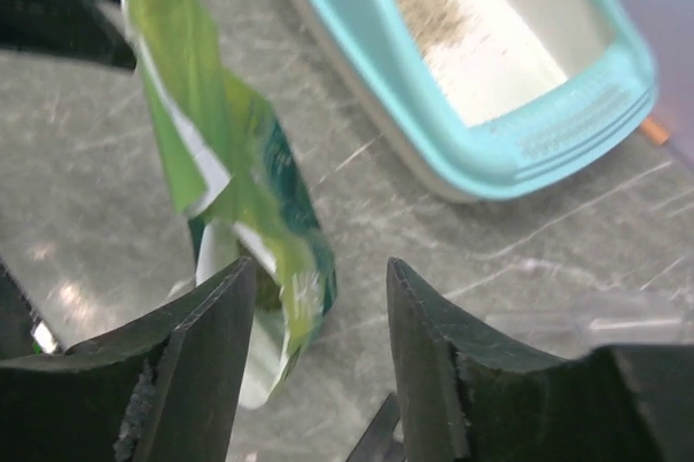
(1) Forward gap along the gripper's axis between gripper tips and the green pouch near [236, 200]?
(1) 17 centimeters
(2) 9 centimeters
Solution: (2) 9 centimeters
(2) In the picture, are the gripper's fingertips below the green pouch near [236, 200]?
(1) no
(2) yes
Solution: (2) yes
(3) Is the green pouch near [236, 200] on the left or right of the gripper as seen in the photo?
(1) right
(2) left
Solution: (2) left
